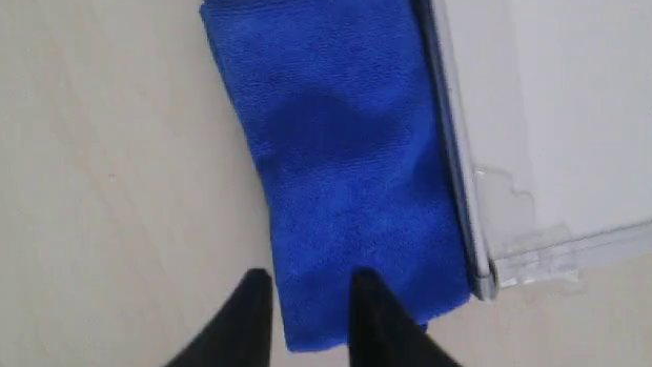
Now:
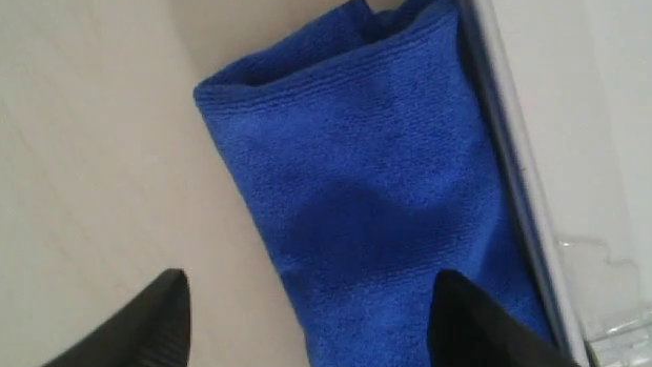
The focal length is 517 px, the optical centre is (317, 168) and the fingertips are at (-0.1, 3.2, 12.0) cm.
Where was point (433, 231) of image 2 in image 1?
[379, 133]
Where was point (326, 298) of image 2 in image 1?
[292, 177]
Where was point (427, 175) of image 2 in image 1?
[379, 86]
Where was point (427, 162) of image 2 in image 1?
[379, 75]
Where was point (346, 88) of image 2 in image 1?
[324, 3]
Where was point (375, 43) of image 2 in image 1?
out of view
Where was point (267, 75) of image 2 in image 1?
out of view
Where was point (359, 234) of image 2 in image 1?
[323, 129]
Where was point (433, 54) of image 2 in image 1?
out of view
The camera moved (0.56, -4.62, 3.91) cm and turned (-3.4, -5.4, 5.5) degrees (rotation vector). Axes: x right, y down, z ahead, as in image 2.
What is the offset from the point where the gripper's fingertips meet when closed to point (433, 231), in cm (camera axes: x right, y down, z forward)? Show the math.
Same point in image 1: (379, 133)
Lens distortion: small
Without the rotation = (379, 133) rotated by (3.4, 5.4, -5.5) degrees = (424, 93)
Parallax in y = 93 - 231 = -138 px
Pixels from centre = 93 - 168 = -75 px
Depth = (focal length × move down - pixels from centre × move ahead) / parallax = (517 × (-4.62) - (-75) × 3.91) / (-138) = (-2388.54 - (-293.25)) / (-138) = -2095.29 / (-138) = 15.2 cm
Right of the camera = (x - centre x) × depth / focal length = (433 - 317) × 15.2 / 517 = 3.4 cm
Down from the camera = (y - centre y) × depth / focal length = (231 - 168) × 15.2 / 517 = 1.9 cm
Offset = (right, down, depth) - fingertips = (3.4, 1.9, 15.2) - (-0.1, 3.2, 12.0) = (3.5, -1.3, 3.2) cm
Between the fingers? no
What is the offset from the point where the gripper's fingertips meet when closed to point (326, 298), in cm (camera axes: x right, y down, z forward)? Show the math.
Same point in image 1: (292, 177)
Lens distortion: small
Without the rotation = (292, 177) rotated by (3.4, 5.4, -5.5) degrees = (340, 146)
Parallax in y = 146 - 298 = -152 px
Pixels from centre = 146 - 168 = -22 px
Depth = (focal length × move down - pixels from centre × move ahead) / parallax = (517 × (-4.62) - (-22) × 3.91) / (-152) = (-2388.54 - (-86.02)) / (-152) = -2302.52 / (-152) = 15.1 cm
Right of the camera = (x - centre x) × depth / focal length = (326 - 317) × 15.1 / 517 = 0.3 cm
Down from the camera = (y - centre y) × depth / focal length = (298 - 168) × 15.1 / 517 = 3.8 cm
Offset = (right, down, depth) - fingertips = (0.3, 3.8, 15.1) - (-0.1, 3.2, 12.0) = (0.4, 0.6, 3.1) cm
Between the fingers? no
